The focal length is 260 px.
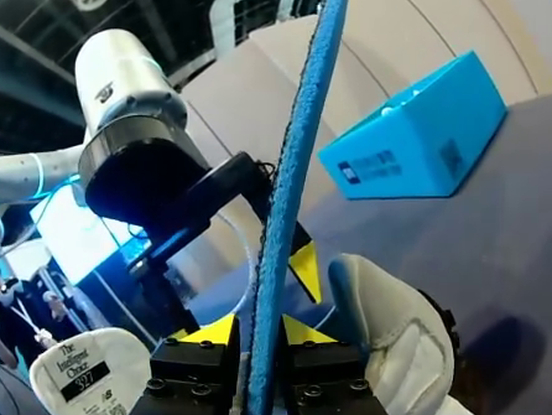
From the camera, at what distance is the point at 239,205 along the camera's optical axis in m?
1.913

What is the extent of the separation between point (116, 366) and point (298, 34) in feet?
7.430

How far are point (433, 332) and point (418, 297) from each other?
17 mm

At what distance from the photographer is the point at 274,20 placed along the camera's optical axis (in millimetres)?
4919

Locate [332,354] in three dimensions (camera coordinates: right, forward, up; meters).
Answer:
(0.020, 0.077, -0.049)

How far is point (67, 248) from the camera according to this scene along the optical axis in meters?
1.319

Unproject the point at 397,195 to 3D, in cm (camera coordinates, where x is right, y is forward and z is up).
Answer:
(21.7, 42.9, 2.4)

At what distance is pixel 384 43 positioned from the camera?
1.780 m

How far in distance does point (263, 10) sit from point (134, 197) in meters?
6.139

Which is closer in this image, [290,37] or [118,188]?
[118,188]

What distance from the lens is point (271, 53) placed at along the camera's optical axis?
1.664 metres

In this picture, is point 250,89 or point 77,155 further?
point 250,89

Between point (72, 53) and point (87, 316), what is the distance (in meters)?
4.064

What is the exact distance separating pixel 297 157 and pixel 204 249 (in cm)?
202.1

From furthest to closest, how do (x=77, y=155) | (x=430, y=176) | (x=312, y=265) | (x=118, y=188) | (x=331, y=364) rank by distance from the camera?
(x=77, y=155), (x=430, y=176), (x=312, y=265), (x=118, y=188), (x=331, y=364)

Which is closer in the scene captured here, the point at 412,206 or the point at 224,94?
the point at 412,206

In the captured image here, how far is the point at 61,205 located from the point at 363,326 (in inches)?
77.60

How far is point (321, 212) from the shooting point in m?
0.730

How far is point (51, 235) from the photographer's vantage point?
1271 mm

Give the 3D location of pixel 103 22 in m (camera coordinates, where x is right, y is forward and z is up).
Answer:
(-2.723, 2.736, 3.091)

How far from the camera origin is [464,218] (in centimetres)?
24.7

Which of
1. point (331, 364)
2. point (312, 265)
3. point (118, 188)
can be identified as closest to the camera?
point (331, 364)

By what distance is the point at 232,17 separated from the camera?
4.363 metres
